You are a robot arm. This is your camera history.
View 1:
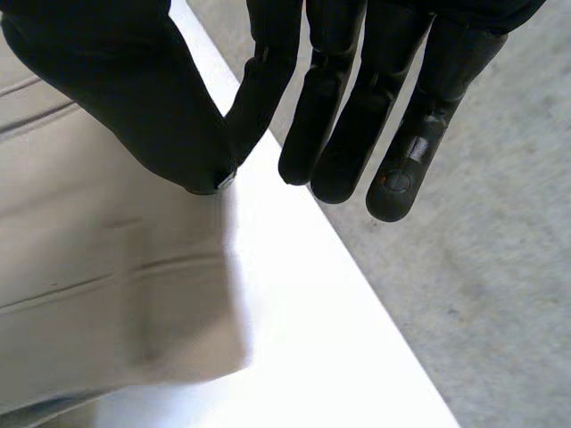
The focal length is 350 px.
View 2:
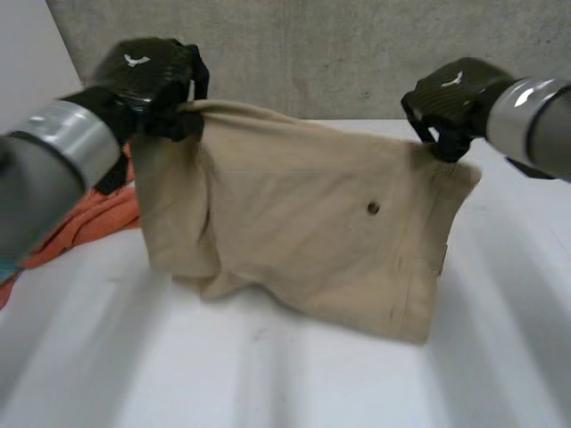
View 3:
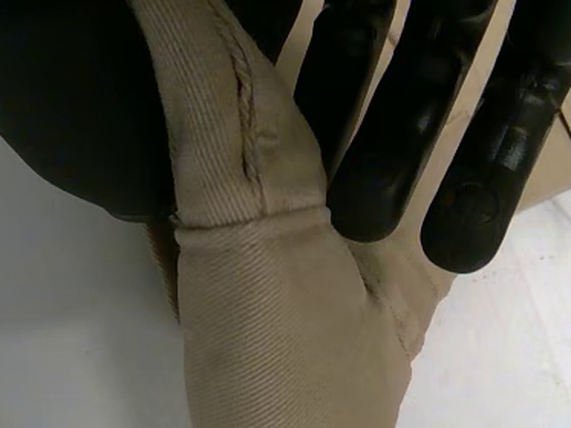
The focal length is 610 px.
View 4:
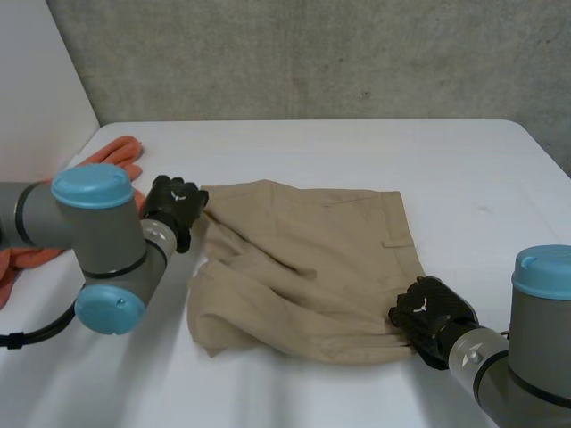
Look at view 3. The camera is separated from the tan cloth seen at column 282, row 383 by 0.099 metres.
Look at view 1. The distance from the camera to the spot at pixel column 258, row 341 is 0.416 metres.
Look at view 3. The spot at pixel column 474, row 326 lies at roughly 0.202 metres from the camera.
